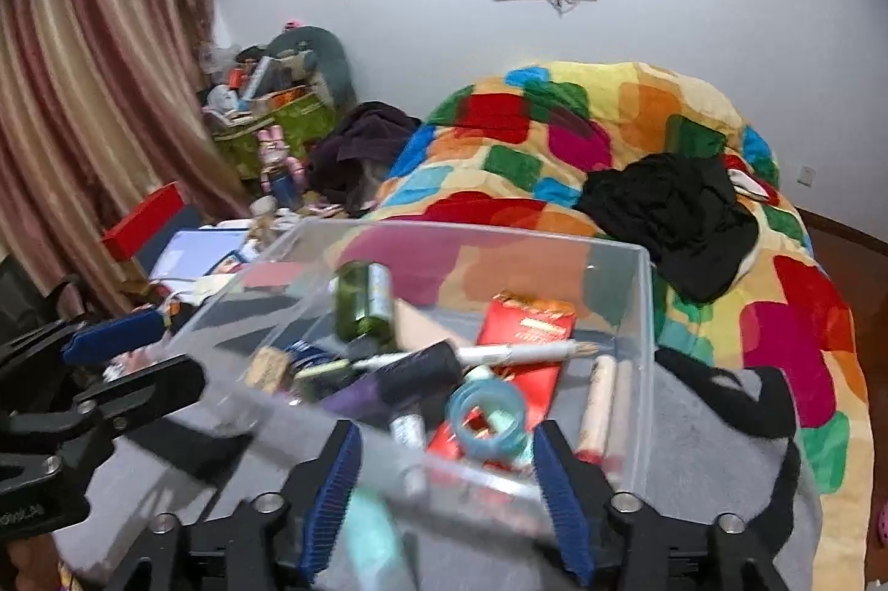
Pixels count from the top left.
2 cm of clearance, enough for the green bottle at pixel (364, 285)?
No.
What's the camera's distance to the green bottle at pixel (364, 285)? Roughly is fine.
25 cm.
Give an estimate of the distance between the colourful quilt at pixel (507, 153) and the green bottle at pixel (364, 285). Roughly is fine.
51 cm.
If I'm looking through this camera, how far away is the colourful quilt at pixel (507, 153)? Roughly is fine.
62 cm.
